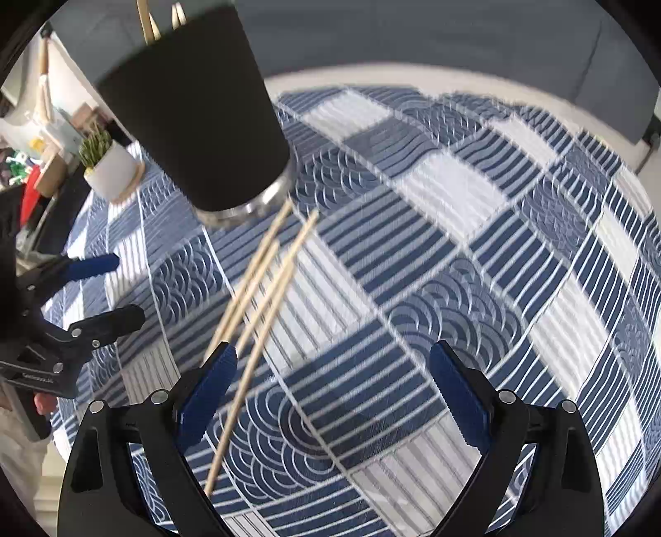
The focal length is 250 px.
> How far back is the surface at [443, 191] relative to the surface at [465, 294], as seen by the camera? Answer in meters. No need to be exact.
about 0.03m
> distance camera the surface at [517, 109]
Answer in meters. No need to be exact.
about 0.21m
> What distance is there between the surface at [465, 294] and the surface at [221, 282]? Answer in meters. No need to be exact.
about 0.18m
